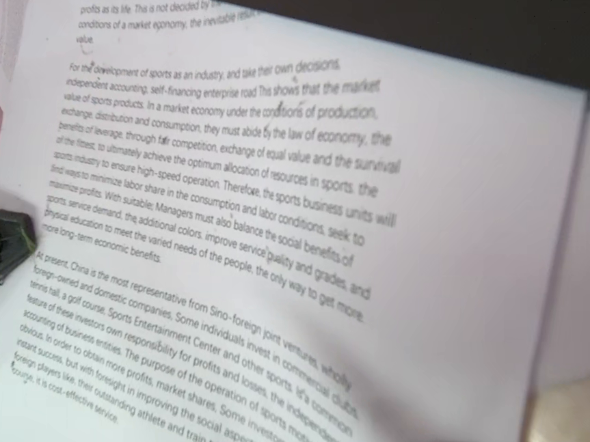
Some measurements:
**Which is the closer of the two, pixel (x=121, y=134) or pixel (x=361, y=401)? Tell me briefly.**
Pixel (x=361, y=401), by the look of it.

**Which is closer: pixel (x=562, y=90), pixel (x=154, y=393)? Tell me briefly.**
Pixel (x=562, y=90) is closest.

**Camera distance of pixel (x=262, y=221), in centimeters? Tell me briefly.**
13.2cm or so.

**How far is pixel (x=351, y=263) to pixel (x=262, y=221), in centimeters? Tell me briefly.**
~3.2cm

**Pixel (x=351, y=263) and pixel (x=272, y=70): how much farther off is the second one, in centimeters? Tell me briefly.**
Approximately 2.0cm.

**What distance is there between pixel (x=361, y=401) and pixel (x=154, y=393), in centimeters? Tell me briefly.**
7.6cm

